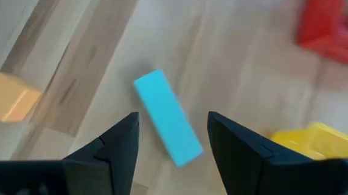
### Grasp planning: width of the teal bar near (168, 117)?
3.1 cm.

### Length of the teal bar near (168, 117) (longest side)?
9.1 cm.

### i need the depth for the teal bar near (168, 117)
18.3 cm.

